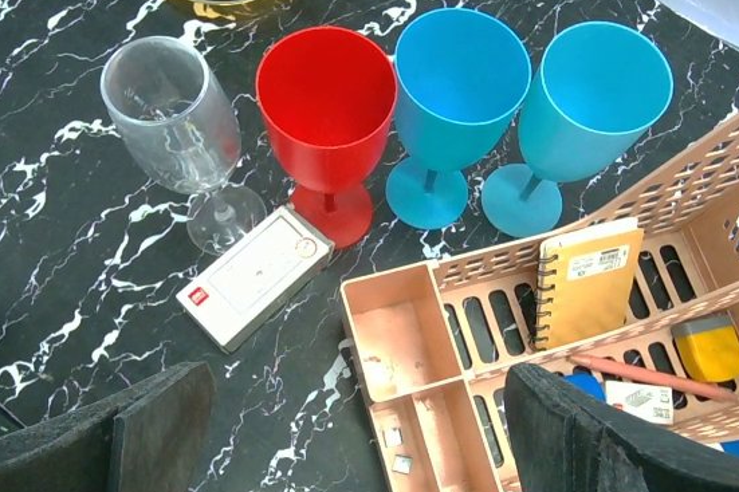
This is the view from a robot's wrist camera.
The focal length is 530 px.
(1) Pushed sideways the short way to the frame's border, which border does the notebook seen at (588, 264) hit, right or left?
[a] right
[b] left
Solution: a
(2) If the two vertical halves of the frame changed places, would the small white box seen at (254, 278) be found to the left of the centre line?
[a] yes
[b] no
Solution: b
